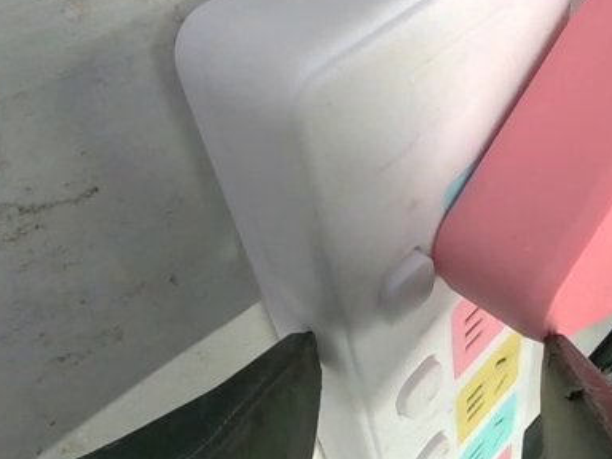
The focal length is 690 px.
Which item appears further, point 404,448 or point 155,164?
point 404,448

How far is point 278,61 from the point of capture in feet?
0.335

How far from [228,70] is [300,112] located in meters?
0.014

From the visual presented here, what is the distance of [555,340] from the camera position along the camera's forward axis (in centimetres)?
12.8

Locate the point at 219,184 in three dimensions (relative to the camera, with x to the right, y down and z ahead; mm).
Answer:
(-16, -8, 138)

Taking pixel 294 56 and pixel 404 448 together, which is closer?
pixel 294 56

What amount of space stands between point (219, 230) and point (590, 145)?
0.247 ft

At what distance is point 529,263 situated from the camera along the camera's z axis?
5.05 inches

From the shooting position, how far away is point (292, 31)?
104 millimetres

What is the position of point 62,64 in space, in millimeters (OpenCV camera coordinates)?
(-33, -23, 108)

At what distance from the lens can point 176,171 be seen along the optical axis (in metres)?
0.130

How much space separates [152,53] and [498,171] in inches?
2.61

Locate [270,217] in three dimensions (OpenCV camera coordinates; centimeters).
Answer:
(-0.6, -0.2, 12.6)

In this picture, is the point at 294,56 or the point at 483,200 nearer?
the point at 294,56

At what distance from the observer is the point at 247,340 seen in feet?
0.548

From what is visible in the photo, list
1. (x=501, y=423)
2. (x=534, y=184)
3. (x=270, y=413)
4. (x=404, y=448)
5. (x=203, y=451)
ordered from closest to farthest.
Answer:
(x=203, y=451) → (x=270, y=413) → (x=534, y=184) → (x=404, y=448) → (x=501, y=423)

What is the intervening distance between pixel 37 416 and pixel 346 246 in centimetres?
6.4

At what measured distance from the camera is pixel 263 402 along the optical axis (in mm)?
105

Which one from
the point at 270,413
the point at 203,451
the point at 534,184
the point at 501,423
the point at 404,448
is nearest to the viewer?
the point at 203,451

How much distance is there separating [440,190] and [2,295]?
77mm

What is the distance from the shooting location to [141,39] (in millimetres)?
114

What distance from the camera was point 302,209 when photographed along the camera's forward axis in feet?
0.378

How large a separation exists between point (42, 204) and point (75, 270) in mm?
14
